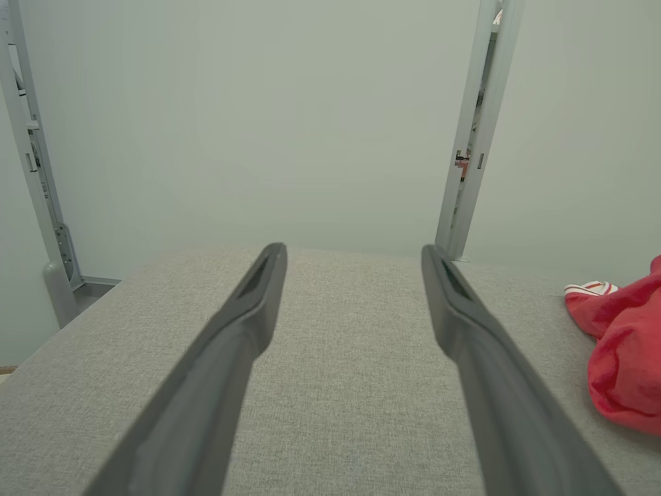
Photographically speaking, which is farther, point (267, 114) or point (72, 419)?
point (267, 114)

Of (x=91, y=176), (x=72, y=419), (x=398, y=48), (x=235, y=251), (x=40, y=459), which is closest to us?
(x=40, y=459)

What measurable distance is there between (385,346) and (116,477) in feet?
0.987

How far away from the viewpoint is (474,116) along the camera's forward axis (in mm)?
709

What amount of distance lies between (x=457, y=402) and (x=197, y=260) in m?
0.380

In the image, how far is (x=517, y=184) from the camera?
0.754 metres

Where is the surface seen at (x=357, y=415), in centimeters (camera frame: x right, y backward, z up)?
(2.2, -26.6, -13.1)

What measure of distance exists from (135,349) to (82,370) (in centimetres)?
4.4

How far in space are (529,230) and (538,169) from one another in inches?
5.92

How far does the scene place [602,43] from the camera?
24.44 inches

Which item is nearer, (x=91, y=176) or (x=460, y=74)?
(x=460, y=74)

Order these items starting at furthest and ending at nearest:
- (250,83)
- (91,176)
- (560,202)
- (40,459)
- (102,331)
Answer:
1. (91,176)
2. (560,202)
3. (250,83)
4. (102,331)
5. (40,459)

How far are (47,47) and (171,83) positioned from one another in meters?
0.282

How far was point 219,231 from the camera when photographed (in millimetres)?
863

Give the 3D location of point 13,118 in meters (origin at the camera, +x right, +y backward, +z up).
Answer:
(-0.543, -0.557, 0.221)

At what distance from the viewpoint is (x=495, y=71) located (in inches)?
26.11

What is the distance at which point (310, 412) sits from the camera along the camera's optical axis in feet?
0.875

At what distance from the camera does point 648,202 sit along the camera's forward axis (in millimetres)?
745

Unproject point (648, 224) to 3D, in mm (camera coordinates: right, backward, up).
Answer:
(772, -767, 57)

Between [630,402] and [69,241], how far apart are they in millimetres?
1150

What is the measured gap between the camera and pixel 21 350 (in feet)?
2.083

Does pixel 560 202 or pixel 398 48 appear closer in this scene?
pixel 398 48

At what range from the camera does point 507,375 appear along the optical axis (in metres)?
0.064
